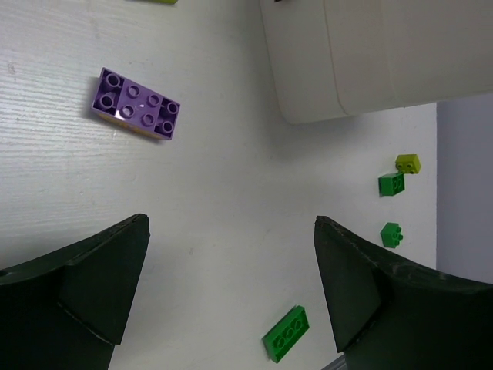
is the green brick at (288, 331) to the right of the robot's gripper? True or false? True
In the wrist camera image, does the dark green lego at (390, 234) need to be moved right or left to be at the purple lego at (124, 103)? Left
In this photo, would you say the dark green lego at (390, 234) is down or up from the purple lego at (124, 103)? Down
